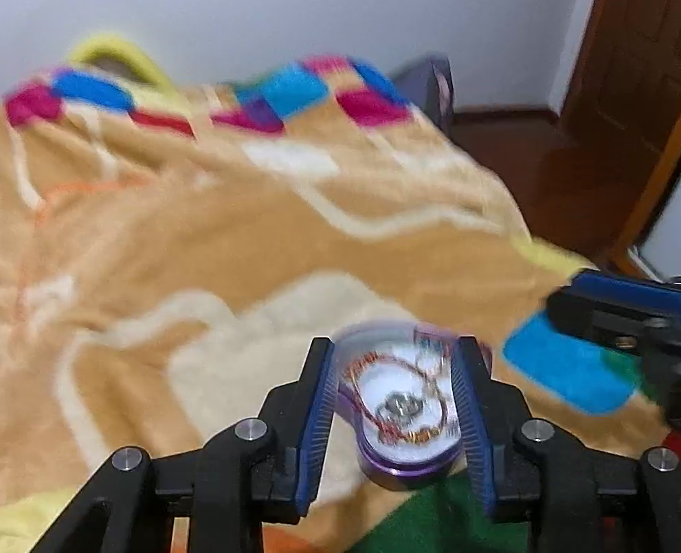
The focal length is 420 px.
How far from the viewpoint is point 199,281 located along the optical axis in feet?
0.985

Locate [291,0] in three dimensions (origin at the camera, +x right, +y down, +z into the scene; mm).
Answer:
(-194, -911, 1191)

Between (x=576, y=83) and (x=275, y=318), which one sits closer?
(x=275, y=318)

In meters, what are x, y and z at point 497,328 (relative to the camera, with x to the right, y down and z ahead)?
(0.114, 0.040, 0.294)

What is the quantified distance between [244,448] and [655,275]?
1390mm

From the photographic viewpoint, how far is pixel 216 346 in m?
0.278

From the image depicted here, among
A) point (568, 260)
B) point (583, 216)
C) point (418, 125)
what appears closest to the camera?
point (568, 260)

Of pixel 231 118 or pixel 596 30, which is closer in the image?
pixel 231 118

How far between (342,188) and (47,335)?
0.299m

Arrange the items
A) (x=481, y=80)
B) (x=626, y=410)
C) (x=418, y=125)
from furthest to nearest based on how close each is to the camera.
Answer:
1. (x=481, y=80)
2. (x=418, y=125)
3. (x=626, y=410)

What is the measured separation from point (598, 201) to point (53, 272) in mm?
1785

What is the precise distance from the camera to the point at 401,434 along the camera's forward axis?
20.9cm

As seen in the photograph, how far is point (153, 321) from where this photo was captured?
0.922 feet

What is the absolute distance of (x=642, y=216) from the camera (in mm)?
1015

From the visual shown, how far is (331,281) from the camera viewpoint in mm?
317

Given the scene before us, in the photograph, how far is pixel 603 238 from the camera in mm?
1321

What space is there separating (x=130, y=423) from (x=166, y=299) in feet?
0.319

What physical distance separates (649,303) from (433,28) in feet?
5.455

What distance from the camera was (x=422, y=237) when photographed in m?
0.361

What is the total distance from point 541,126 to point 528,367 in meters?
2.101

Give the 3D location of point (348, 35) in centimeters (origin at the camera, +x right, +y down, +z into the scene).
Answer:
(0.9, -87.0, 135.8)

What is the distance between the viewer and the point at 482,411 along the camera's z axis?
8.3 cm

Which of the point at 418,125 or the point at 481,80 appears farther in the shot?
the point at 481,80
